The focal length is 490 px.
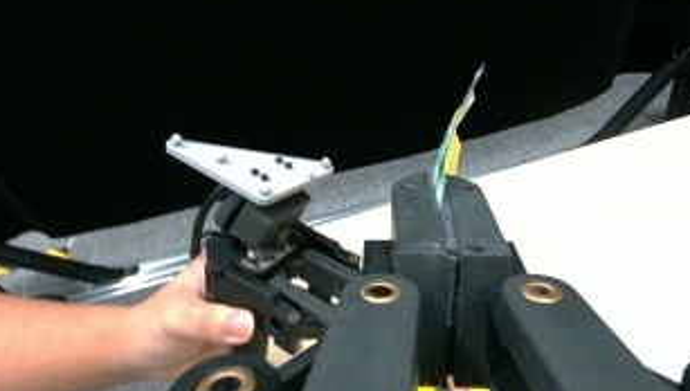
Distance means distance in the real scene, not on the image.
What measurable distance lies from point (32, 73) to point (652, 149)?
3.795 ft

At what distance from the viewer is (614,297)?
1.278 ft

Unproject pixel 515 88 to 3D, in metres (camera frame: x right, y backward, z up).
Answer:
(0.489, -1.350, 0.305)

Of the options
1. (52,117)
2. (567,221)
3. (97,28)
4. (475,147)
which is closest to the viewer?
(567,221)

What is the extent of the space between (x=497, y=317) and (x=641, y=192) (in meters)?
0.489

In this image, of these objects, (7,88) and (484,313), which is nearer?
(484,313)

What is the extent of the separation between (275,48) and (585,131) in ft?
3.128

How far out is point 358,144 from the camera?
4.445 feet

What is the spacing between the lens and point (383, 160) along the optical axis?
140.5cm

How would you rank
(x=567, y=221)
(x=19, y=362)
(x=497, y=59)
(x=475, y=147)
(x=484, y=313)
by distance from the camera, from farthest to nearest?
(x=475, y=147)
(x=497, y=59)
(x=567, y=221)
(x=19, y=362)
(x=484, y=313)

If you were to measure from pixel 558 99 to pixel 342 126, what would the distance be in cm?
66.3

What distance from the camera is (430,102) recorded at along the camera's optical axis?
1.314m

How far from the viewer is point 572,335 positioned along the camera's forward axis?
59mm

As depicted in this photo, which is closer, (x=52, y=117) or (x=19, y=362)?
(x=19, y=362)

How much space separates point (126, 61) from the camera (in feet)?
3.585

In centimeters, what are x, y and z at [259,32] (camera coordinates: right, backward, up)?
(-18.8, -110.3, 36.4)

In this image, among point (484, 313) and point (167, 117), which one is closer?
point (484, 313)

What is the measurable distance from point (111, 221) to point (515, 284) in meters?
1.463

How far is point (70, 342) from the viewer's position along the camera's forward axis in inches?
13.42

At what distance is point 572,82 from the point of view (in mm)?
1382

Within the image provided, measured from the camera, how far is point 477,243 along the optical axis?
0.269 feet

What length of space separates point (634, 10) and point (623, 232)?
1.140 meters

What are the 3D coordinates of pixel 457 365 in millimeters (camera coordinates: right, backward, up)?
(19, -82, -29)
